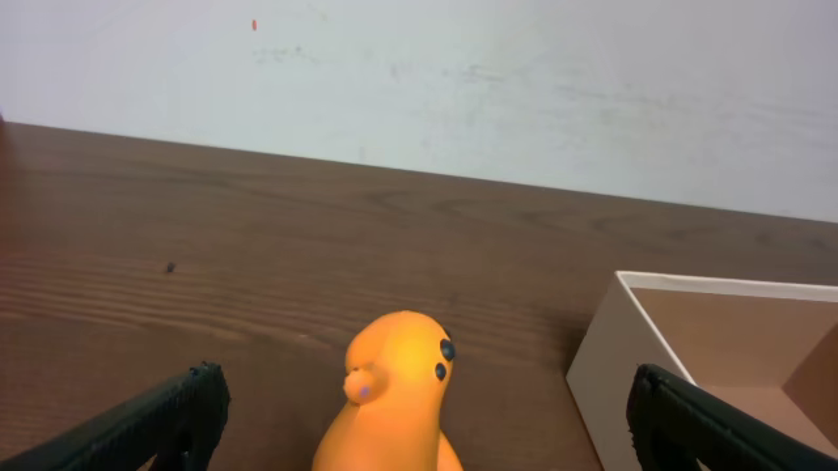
how far to the yellow toy from the fingertips
I need it in metres.

0.113 m.

